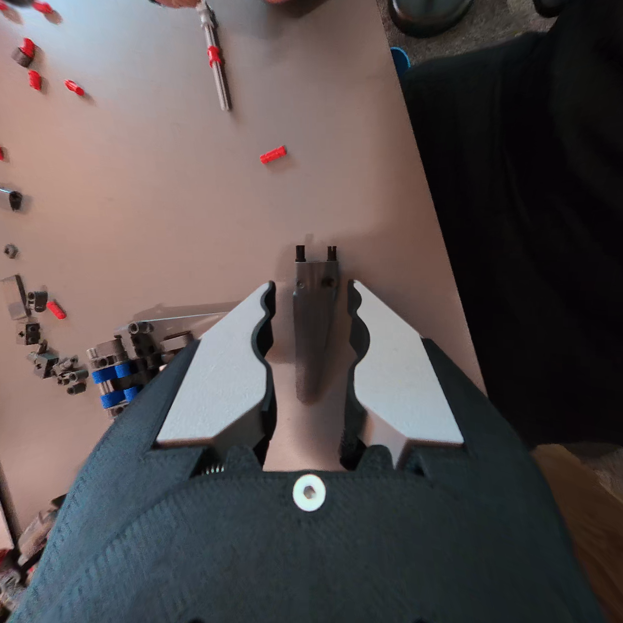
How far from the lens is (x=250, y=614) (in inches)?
1.44

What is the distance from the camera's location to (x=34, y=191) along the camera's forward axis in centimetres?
19.2

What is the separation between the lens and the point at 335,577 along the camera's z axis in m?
0.04

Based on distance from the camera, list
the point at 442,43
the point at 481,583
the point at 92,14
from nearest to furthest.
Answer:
the point at 481,583, the point at 92,14, the point at 442,43

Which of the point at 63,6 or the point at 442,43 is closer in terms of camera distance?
the point at 63,6

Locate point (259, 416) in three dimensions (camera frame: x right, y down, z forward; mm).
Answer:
(-14, 28, 69)

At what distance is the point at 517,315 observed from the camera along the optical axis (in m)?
0.23

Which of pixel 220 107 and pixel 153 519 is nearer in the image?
pixel 153 519

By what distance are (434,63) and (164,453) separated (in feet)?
1.40

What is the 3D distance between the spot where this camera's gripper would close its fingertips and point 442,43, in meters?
1.09

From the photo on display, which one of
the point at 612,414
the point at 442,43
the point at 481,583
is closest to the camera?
the point at 481,583

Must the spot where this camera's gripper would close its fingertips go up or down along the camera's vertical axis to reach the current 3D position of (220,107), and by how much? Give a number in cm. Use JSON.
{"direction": "up", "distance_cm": 11.0}

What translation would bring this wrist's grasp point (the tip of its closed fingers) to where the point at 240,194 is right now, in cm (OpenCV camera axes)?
(-4.4, -5.7, 1.1)

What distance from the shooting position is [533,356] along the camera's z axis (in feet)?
0.76

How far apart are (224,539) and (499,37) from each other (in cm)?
123.4

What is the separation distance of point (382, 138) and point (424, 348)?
122 millimetres

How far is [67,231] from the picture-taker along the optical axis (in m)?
0.19

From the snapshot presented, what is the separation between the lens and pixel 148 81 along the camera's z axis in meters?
0.17

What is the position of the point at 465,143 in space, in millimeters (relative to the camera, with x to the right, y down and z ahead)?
(146, -159, 248)

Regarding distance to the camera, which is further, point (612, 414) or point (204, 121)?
point (612, 414)

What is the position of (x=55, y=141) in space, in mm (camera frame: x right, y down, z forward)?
(-182, -120, 185)

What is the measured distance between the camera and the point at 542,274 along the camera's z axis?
0.21 m

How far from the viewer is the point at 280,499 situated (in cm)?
4.8

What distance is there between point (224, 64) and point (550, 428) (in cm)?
39.3

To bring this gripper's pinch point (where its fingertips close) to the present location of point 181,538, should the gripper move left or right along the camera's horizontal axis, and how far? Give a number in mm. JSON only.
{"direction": "left", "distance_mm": 22}

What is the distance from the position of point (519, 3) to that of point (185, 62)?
3.752ft

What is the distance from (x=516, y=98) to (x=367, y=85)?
0.535 ft
